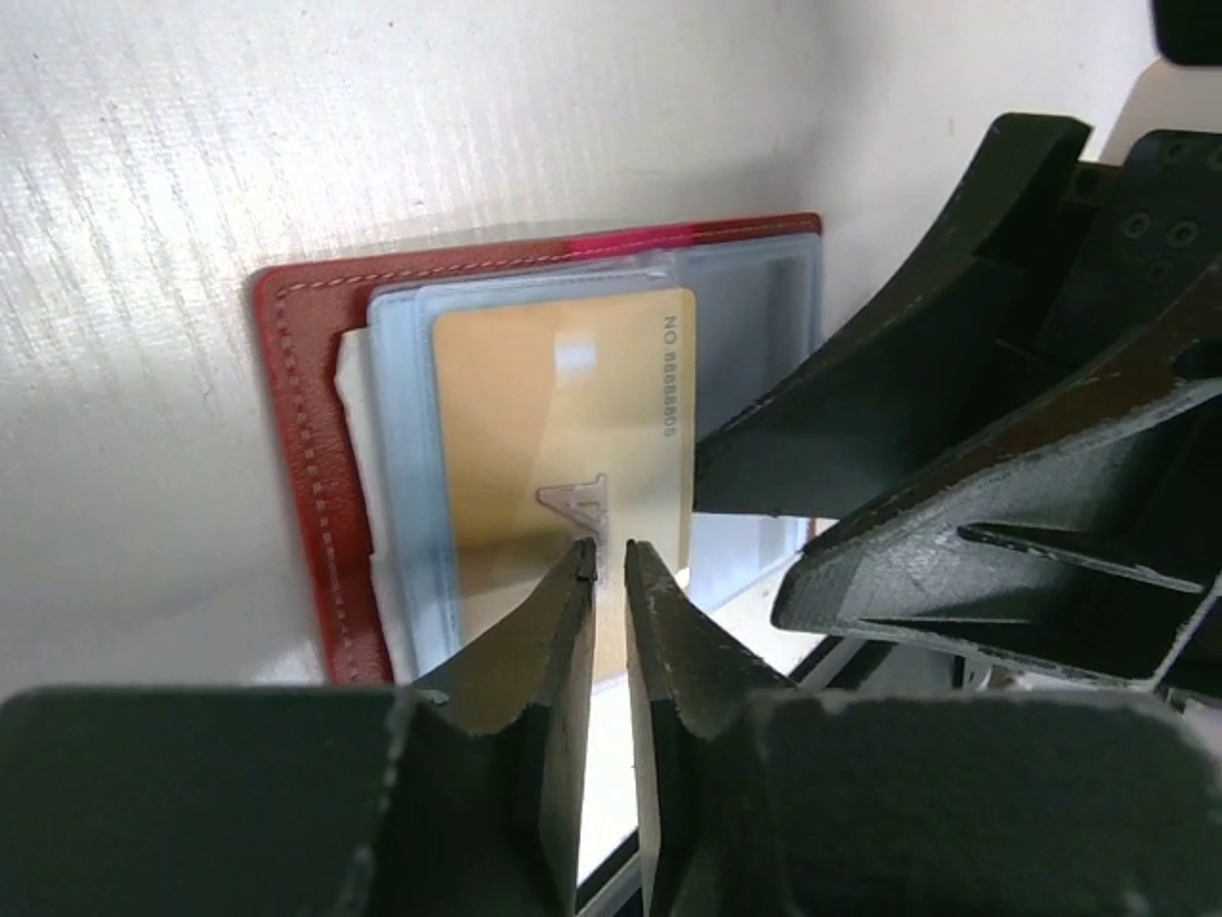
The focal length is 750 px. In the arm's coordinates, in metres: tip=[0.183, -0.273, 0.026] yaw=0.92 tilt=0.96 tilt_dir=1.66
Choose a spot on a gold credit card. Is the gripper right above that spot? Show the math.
Gold credit card: pixel (566, 400)
Where the gripper would land: (546, 533)
Offset right in the picture: about -0.005 m, after correcting for the viewing angle (in raw pixels, the point is right of the landing spot)
Offset up in the picture: about 0.031 m
Picture right, in the arm's axes = (cos(yaw), sin(yaw)) = (cos(0.92), sin(0.92)) = (0.606, 0.796)
Picture up, in the arm's axes = (-sin(yaw), cos(yaw)) = (-0.796, 0.606)
Move = offset right * picture right + offset up * picture up = -0.005 * (0.606, 0.796) + 0.031 * (-0.796, 0.606) = (-0.028, 0.015) m
Goal = tip + move = (0.183, -0.273) + (-0.028, 0.015) = (0.155, -0.258) m
Distance to move = sqrt((-0.028)^2 + 0.015^2) = 0.032 m
Lined up (within 0.02 m)? 0.032 >= 0.02, so no
